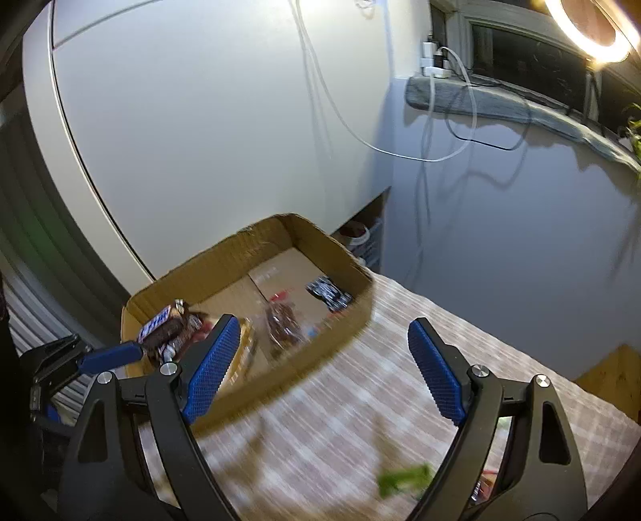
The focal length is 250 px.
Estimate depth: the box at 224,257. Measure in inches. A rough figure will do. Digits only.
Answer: 12
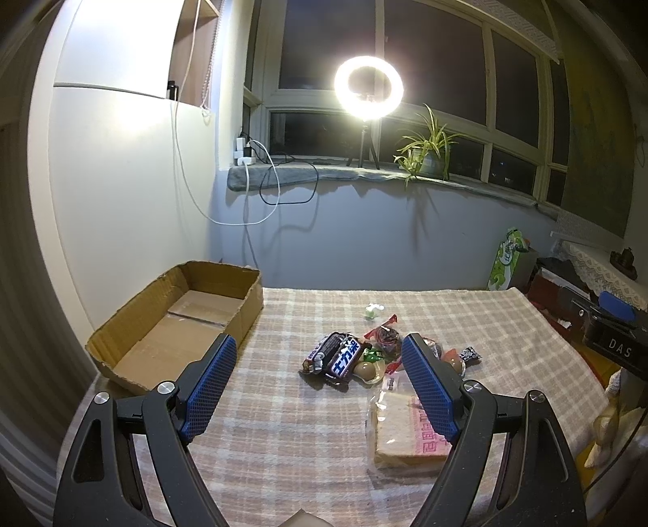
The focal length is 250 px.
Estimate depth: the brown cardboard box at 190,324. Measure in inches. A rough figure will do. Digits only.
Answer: 14
